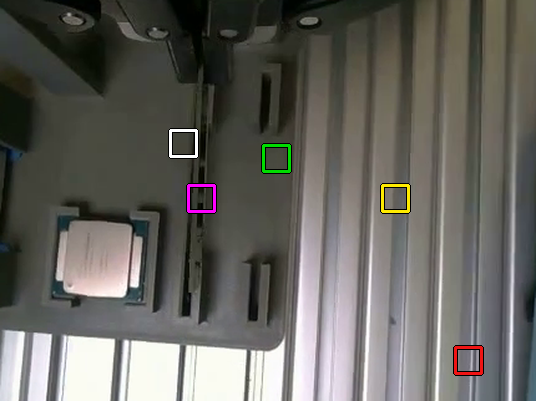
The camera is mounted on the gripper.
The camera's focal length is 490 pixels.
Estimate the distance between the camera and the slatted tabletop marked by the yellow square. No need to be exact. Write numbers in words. twenty-nine centimetres
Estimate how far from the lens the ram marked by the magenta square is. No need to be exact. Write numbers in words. twenty-eight centimetres
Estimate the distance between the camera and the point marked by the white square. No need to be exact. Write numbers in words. twenty-nine centimetres
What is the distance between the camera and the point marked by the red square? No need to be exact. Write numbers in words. twenty-eight centimetres
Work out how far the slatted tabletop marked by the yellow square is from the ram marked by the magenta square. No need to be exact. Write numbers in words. eleven centimetres
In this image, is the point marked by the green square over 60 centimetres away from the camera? no
